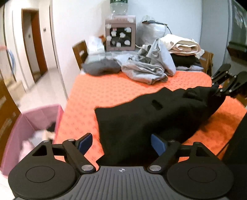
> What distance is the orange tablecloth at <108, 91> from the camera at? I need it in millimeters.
420 mm
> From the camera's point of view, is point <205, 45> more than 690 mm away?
yes
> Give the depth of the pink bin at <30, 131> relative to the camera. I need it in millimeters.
531 mm
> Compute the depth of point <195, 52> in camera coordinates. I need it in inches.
21.6 in
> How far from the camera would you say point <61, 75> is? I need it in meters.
1.265 m
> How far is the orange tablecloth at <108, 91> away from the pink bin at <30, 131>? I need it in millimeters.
550 mm
